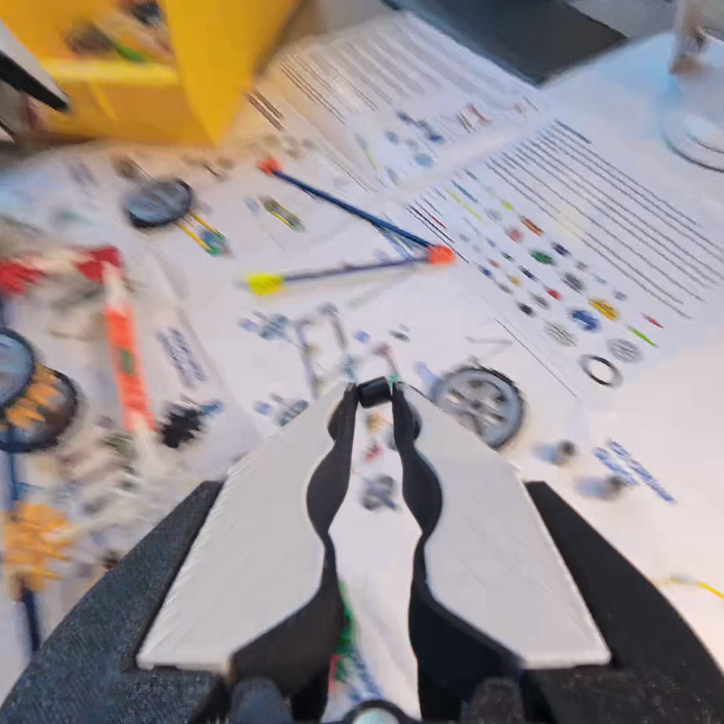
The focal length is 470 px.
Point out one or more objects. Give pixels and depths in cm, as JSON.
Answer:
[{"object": "white printed instruction sheets", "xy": [668, 420], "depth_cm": 20.3}, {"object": "small black cylindrical plastic spacer", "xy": [373, 393], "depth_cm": 14.5}]

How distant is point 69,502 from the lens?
21.7cm

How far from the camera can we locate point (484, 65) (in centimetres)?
39.1

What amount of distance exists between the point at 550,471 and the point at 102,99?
0.358m

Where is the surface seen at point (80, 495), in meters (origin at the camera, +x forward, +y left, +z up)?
(0.218, 0.132, -0.065)

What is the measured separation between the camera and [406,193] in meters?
0.316

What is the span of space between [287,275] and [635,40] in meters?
0.336

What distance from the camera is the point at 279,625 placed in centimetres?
6.2

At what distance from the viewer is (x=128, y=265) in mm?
306

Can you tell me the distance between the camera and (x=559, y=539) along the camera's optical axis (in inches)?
3.00

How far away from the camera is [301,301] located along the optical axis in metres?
0.274

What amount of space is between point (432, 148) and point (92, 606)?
335 millimetres

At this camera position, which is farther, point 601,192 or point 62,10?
point 62,10

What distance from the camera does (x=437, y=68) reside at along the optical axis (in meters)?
0.396

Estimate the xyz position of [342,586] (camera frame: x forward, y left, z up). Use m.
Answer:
(0.178, 0.007, -0.092)

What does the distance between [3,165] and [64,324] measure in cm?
18.2

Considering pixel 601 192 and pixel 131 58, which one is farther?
pixel 131 58

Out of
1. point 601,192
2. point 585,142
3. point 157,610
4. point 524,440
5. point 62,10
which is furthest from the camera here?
point 62,10
